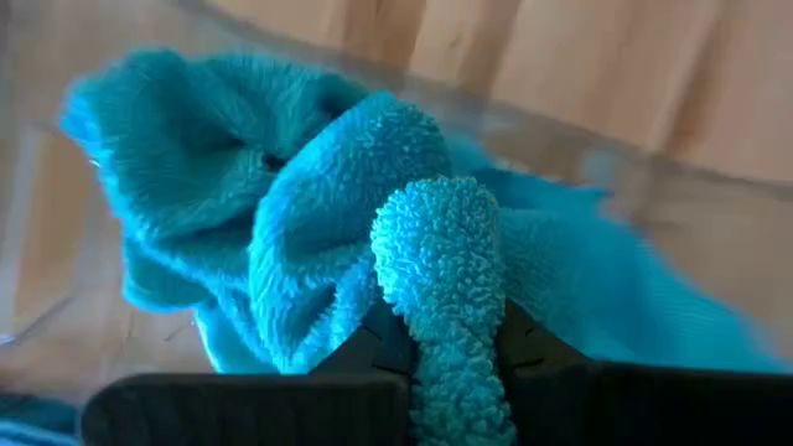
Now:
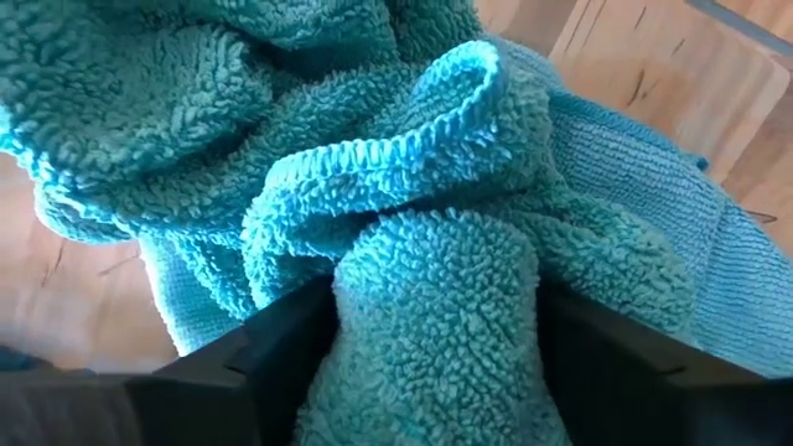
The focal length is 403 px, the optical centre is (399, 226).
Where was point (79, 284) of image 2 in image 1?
[149, 351]
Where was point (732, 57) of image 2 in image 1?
[620, 114]
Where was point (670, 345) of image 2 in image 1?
on the gripper
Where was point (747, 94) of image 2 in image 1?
[638, 139]
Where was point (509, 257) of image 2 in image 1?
moved
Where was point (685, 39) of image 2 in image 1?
[582, 106]
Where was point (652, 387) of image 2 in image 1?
on the gripper
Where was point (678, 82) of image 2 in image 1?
[584, 137]
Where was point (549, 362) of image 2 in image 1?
on the gripper
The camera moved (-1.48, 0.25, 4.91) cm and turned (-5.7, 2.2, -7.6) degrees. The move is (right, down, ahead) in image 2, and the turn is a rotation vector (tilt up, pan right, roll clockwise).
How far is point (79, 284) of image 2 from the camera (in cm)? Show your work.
In image 1: (149, 351)
Lens distortion: small
Without the rotation = (149, 351) rotated by (5.7, -2.2, 7.6) degrees = (121, 276)
Disparity in x = 121 - 79 = 42 px
Pixels from centre = 121 - 399 = -278 px
Depth = (focal length * move right - pixels from centre * move ahead) / disparity = (403 * (-1.48) - (-278) * 4.91) / 42 = (-596.44 - (-1364.98)) / 42 = 768.54 / 42 = 18.3 cm
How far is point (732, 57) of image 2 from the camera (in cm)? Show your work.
In image 1: (620, 114)
Lens distortion: small
Without the rotation = (620, 114) rotated by (5.7, -2.2, 7.6) degrees = (622, 102)
Disparity in x = 622 - 732 = -110 px
Pixels from centre = 622 - 399 = 223 px
Depth = (focal length * move right - pixels from centre * move ahead) / disparity = (403 * (-1.48) - 223 * 4.91) / (-110) = (-596.44 - 1094.93) / (-110) = -1691.37 / (-110) = 15.4 cm
